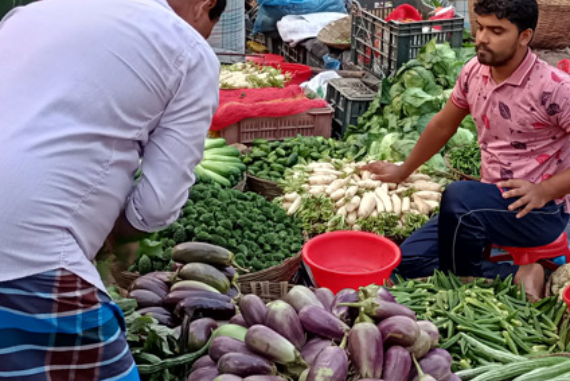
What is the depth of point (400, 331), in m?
2.48
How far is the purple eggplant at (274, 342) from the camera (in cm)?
236.9
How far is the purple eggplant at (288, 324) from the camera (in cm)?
247.3
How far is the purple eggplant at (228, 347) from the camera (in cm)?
244.1
